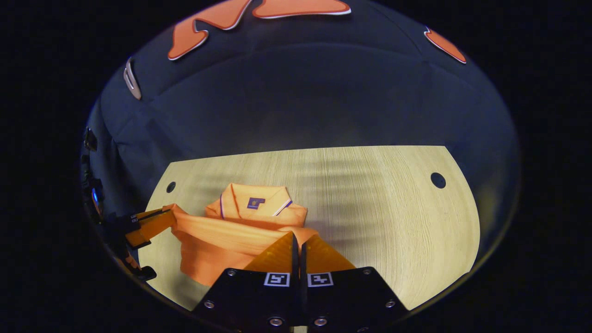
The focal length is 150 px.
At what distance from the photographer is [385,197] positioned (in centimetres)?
27.8

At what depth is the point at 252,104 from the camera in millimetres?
288

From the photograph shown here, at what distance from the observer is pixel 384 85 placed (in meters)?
0.22

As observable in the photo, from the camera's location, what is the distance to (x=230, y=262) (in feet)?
0.70

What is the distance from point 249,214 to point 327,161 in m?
0.24

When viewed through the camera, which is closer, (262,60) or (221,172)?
(262,60)

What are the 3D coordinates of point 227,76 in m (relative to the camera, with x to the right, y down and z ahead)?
(-0.140, -0.215, 0.217)

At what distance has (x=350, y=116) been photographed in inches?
12.10

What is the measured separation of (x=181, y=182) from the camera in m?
0.42

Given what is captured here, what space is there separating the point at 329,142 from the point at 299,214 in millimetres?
235

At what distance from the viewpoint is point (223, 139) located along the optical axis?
1.281ft

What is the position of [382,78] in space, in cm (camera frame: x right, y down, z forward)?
(16.9, -20.6, 20.1)

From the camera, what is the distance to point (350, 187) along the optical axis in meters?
0.32

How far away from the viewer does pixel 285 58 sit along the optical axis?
0.19m

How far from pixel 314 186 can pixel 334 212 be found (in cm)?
8.6

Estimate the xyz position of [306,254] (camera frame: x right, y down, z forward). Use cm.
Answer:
(0.7, 7.4, 9.8)

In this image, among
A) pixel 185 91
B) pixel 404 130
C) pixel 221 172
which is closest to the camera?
pixel 185 91

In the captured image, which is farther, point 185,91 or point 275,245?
point 185,91

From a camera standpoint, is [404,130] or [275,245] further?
[404,130]

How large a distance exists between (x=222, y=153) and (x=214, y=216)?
0.25 meters

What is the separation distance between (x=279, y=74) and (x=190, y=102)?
0.23 metres

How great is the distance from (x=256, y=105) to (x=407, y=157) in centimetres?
42.5

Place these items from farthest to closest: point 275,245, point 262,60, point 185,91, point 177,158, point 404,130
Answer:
point 177,158 → point 404,130 → point 185,91 → point 262,60 → point 275,245
